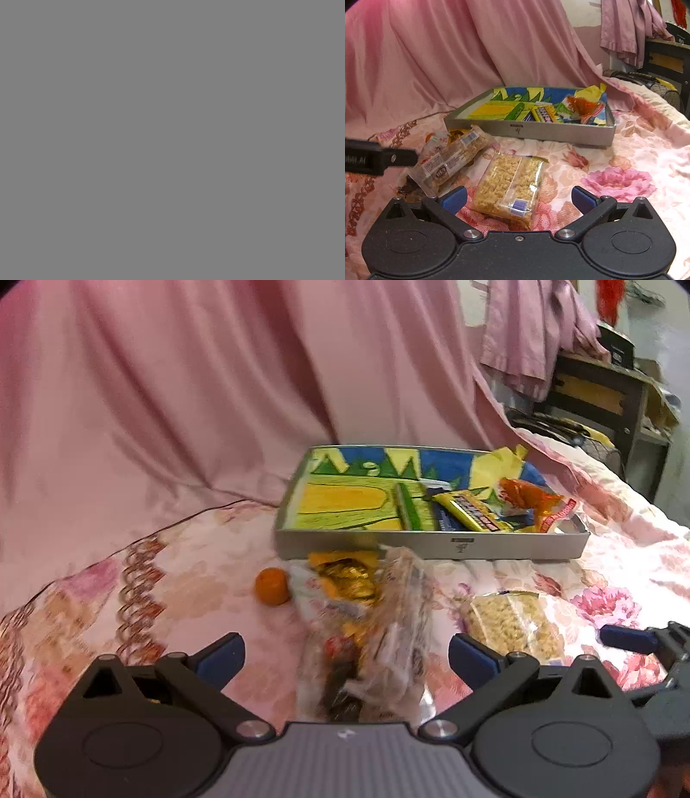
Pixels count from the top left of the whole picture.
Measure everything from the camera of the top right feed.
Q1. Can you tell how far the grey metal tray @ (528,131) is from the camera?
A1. Somewhere near 277mm.

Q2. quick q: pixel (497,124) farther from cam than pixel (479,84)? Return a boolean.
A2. false

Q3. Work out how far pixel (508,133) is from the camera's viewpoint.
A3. Estimated at 295mm.

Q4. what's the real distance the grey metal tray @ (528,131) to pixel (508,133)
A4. roughly 39mm

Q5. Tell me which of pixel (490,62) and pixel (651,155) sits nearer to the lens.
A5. It's pixel (651,155).

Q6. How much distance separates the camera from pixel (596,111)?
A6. Roughly 245mm from the viewpoint.

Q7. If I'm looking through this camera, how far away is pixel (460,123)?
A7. Close to 323mm.

